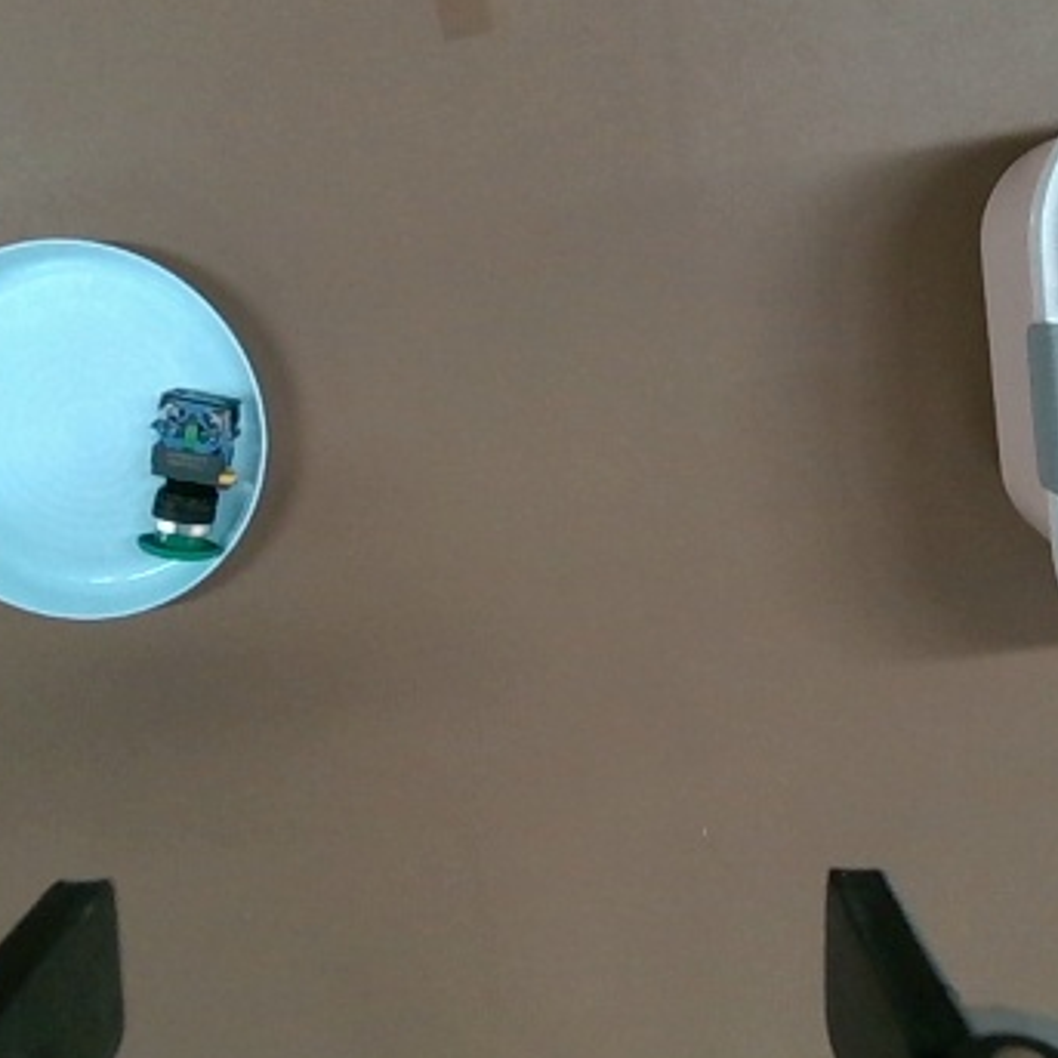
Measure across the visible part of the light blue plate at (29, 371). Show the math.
Real size ≈ 18.4 cm
Opposite edges: (74, 242), (74, 618)
Size in pixels = 618 − 242 = 376 px
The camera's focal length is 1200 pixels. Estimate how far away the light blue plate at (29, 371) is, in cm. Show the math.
Depth = focal length × real size / size in pixels = 1200 × 18.4 / 376 = 58.7 cm
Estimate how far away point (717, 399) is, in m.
0.590
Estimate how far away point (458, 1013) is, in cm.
65.2
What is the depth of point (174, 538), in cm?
57.2
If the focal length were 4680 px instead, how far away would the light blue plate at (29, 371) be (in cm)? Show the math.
Depth = focal length × real size / size in pixels = 4680 × 18.4 / 376 = 229.0 cm
